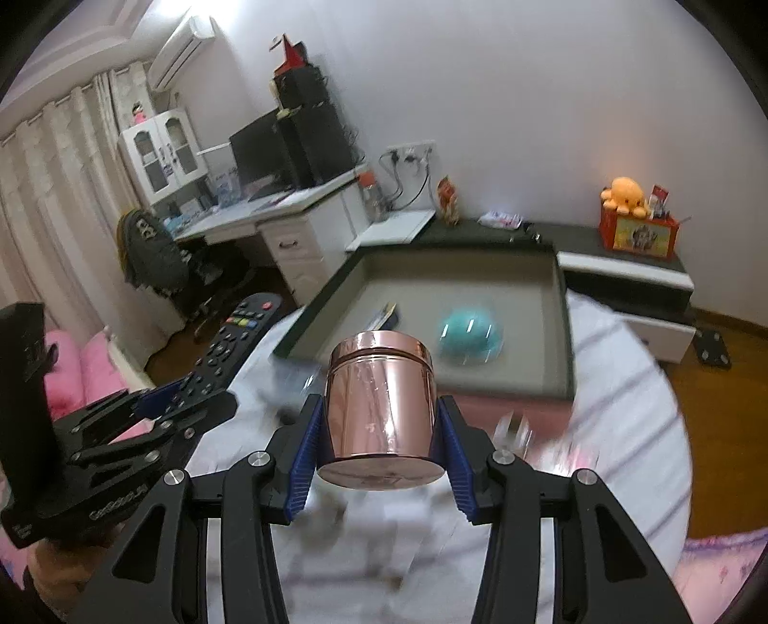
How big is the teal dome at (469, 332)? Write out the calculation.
Real size ≈ 5.7 cm
Opposite edges: (469, 308), (471, 364)
Size in the image = √((471 - 469)² + (364 - 308)²) = 56 px
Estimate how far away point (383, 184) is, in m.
1.366
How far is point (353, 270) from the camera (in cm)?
41.8
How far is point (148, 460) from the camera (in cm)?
8.6
